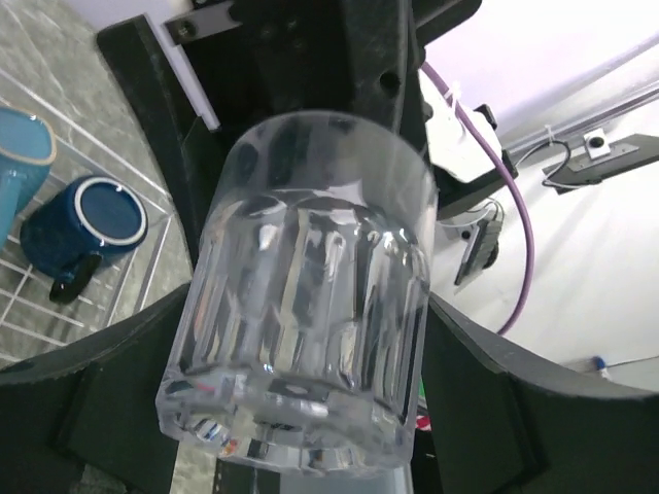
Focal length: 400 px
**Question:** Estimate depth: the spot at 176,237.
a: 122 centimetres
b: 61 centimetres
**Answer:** b

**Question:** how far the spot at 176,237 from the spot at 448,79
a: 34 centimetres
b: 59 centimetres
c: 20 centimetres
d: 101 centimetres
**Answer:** b

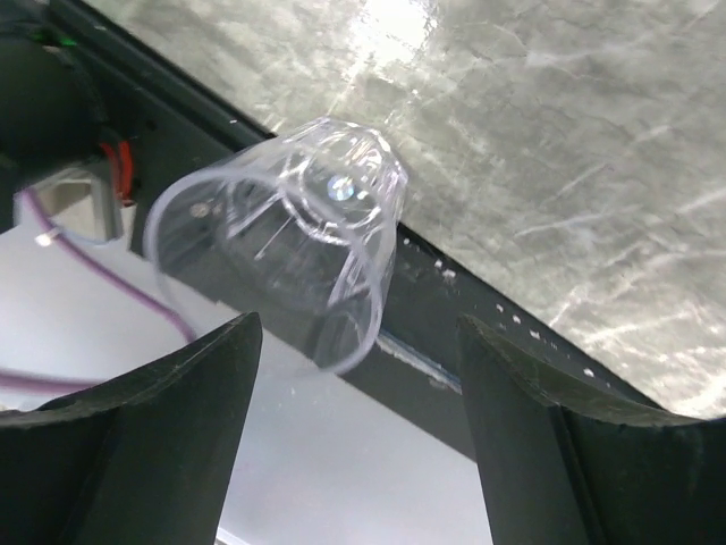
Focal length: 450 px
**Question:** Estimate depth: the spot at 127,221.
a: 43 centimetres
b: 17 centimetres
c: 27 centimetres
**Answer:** c

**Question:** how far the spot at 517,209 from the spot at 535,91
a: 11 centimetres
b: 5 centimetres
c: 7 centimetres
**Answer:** b

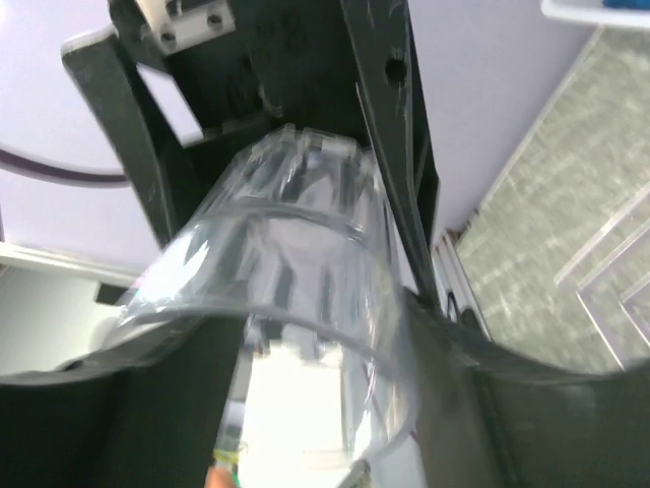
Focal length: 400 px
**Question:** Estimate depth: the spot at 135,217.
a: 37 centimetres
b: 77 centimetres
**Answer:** b

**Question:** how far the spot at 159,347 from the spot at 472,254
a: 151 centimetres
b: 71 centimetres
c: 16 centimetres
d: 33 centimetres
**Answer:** b

